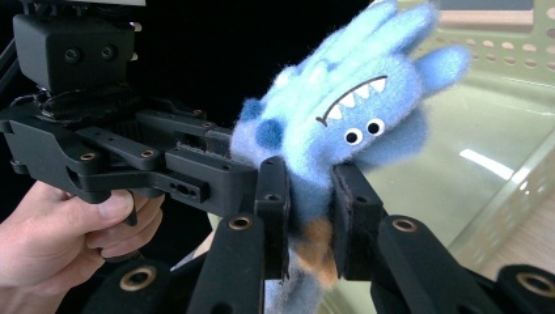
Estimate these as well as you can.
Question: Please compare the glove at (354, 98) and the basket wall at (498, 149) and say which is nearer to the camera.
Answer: the glove

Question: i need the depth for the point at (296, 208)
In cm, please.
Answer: approx. 9.4 cm

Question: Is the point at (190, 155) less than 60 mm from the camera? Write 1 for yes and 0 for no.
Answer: 0

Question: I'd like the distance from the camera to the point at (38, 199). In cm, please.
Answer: approx. 15.8 cm

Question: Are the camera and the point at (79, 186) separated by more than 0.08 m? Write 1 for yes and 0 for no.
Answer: 1

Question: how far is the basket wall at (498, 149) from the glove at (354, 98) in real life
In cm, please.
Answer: approx. 20.9 cm

